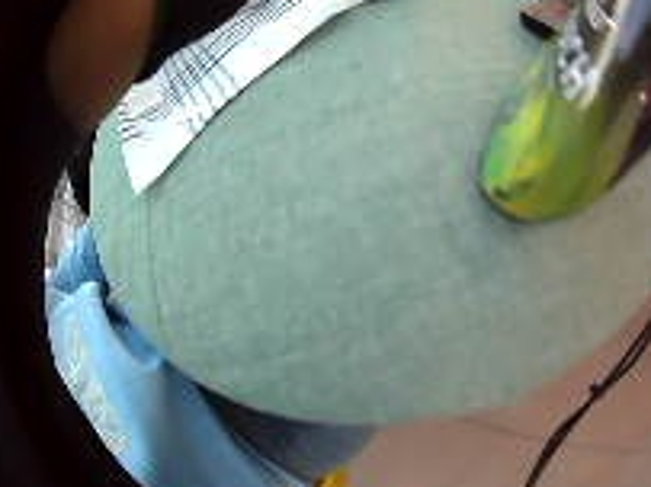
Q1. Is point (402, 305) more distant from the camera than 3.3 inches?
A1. Yes

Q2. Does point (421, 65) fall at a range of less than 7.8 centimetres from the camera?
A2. No

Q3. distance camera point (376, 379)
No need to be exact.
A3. 13 centimetres

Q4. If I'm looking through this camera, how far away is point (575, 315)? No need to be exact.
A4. 10 centimetres

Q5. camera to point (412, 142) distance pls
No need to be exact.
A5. 14 centimetres

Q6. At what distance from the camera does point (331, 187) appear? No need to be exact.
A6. 14 centimetres

